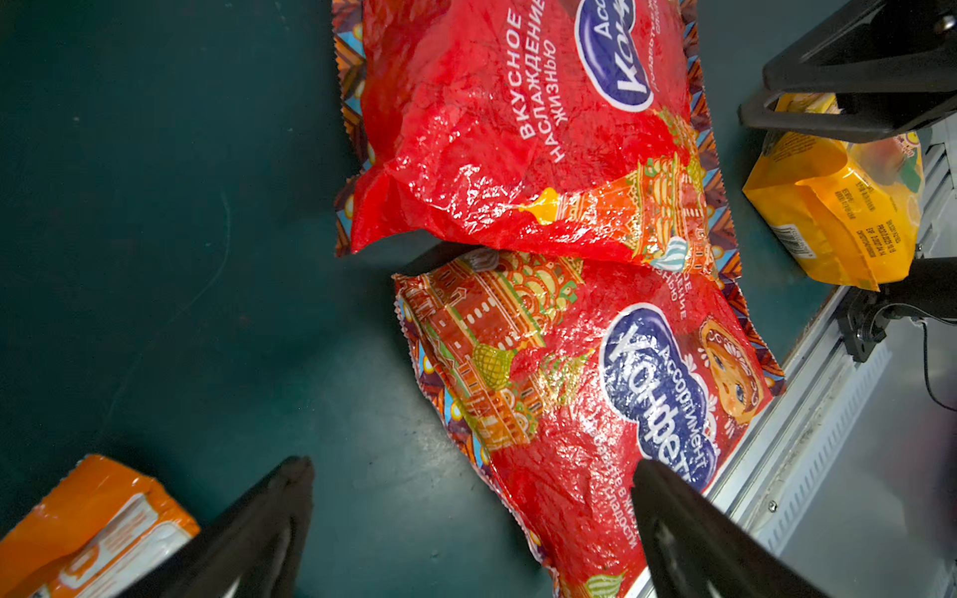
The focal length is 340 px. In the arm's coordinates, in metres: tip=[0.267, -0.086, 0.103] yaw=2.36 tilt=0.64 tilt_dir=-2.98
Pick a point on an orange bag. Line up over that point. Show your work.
Orange bag: pixel (107, 526)
Where the gripper would land: (403, 395)
Error right in the image ~ -0.115 m
Error up in the image ~ -0.033 m
Image right, in the arm's axes = (cos(yaw), sin(yaw)) = (cos(2.36), sin(2.36)) = (-0.710, 0.704)
Image up, in the arm's axes = (-sin(yaw), cos(yaw)) = (-0.704, -0.710)
Move = error right * image right + error up * image up = -0.115 * (-0.710, 0.704) + (-0.033) * (-0.704, -0.710) = (0.105, -0.058) m
Goal = tip + move = (0.267, -0.086) + (0.105, -0.058) = (0.372, -0.144) m
Length of the move = sqrt(0.105**2 + (-0.058)**2) = 0.120 m
Already lined up (within 0.02 m)? 0.120 >= 0.02, so no
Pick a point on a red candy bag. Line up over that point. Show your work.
Red candy bag: pixel (586, 366)
Where the gripper would land: (403, 395)
Error right in the image ~ 0.080 m
Error up in the image ~ 0.017 m
Image right, in the arm's axes = (cos(yaw), sin(yaw)) = (cos(2.36), sin(2.36)) = (-0.710, 0.704)
Image up, in the arm's axes = (-sin(yaw), cos(yaw)) = (-0.704, -0.710)
Move = error right * image right + error up * image up = 0.080 * (-0.710, 0.704) + 0.017 * (-0.704, -0.710) = (-0.069, 0.044) m
Goal = tip + move = (0.267, -0.086) + (-0.069, 0.044) = (0.198, -0.042) m
Length of the move = sqrt((-0.069)**2 + 0.044**2) = 0.082 m
Already lined up (within 0.02 m)? 0.082 >= 0.02, so no
